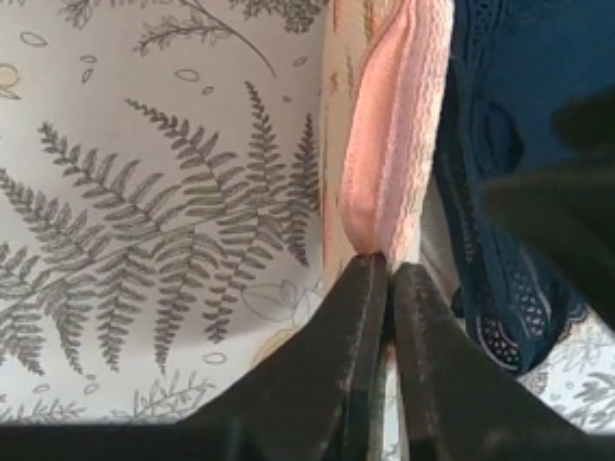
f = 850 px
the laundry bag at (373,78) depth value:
0.14 m
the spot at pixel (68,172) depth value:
0.29 m
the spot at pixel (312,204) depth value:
0.34 m
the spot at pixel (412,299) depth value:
0.12 m
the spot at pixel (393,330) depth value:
0.12 m
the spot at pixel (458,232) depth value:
0.32 m
